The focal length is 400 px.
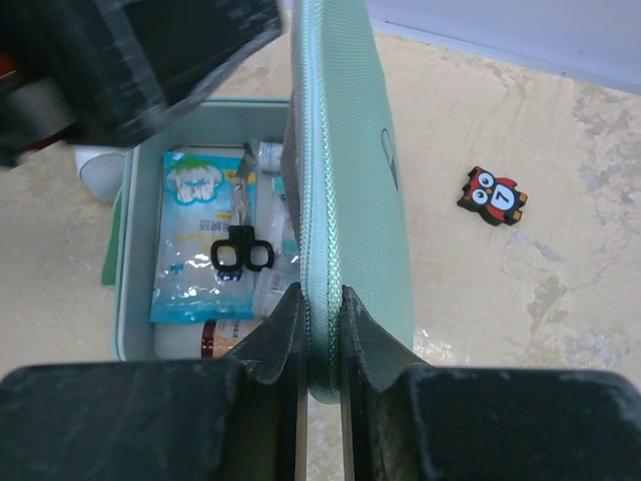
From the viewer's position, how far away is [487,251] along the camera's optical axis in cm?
44.3

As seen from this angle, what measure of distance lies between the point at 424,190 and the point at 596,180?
22.8cm

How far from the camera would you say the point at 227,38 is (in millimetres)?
110

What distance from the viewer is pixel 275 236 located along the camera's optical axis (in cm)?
39.8

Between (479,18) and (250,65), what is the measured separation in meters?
0.311

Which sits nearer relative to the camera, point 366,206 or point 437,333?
point 366,206

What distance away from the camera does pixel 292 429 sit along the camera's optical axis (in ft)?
0.241

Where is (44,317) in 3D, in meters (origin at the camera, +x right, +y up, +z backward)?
(-0.270, -0.067, -0.371)

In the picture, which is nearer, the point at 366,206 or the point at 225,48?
the point at 225,48

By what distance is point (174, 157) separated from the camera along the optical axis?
407 mm

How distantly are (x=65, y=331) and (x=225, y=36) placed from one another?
368mm

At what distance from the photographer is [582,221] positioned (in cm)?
46.9

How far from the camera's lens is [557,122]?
1.663ft

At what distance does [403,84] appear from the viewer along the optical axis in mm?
496

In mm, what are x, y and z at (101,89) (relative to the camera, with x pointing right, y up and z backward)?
(-49, 34, -84)

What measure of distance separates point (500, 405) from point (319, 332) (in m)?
0.089

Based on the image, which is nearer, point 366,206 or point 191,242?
point 366,206

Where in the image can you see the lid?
[351, 170]
